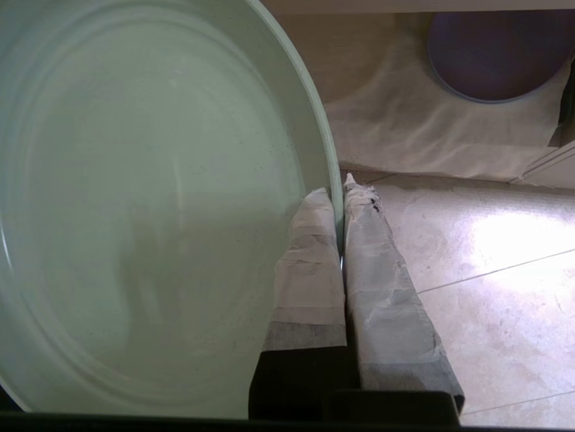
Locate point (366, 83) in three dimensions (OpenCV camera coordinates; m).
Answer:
(0.126, -0.209, 0.600)

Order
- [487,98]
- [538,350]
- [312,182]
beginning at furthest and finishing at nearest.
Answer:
1. [538,350]
2. [487,98]
3. [312,182]

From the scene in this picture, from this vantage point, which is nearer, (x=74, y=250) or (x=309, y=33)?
(x=74, y=250)

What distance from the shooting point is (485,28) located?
54.2 centimetres

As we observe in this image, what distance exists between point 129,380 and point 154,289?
46mm

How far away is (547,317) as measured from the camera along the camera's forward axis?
90.7 centimetres

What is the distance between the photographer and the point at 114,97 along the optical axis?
17.2 cm

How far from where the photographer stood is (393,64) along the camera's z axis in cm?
58.6

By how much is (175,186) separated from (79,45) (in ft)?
0.235

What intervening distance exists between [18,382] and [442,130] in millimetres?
589

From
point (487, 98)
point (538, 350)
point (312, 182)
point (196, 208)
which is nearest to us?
point (312, 182)

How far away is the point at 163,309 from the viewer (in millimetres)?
182

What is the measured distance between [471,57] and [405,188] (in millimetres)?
509

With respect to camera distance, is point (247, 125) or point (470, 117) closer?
point (247, 125)

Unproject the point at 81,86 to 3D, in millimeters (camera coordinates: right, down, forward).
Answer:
(-91, -57, 174)

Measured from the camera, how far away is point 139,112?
171 mm

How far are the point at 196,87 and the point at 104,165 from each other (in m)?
0.059

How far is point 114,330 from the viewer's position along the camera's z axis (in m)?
0.188

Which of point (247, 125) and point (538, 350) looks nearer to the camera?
point (247, 125)

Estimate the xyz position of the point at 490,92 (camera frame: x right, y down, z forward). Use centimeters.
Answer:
(29.3, -17.7, 53.5)

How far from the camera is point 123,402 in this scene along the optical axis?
0.182m

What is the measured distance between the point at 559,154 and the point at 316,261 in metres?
0.667

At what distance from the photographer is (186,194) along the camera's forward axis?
171 mm
